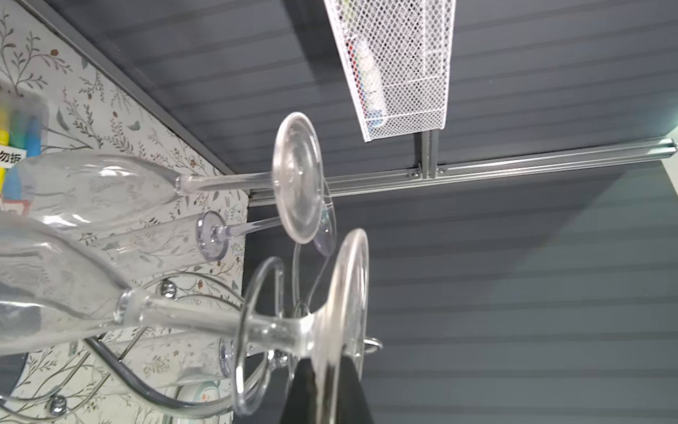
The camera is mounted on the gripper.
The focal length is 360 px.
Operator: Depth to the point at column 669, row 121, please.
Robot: About 72.4cm from the camera.
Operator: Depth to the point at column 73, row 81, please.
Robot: About 42.8cm from the camera.
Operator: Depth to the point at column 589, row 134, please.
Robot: About 75.5cm from the camera.
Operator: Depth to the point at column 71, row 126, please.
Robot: About 42.7cm from the camera.
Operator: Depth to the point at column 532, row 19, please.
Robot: About 47.1cm from the camera.
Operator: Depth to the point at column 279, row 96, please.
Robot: About 61.1cm from the camera.
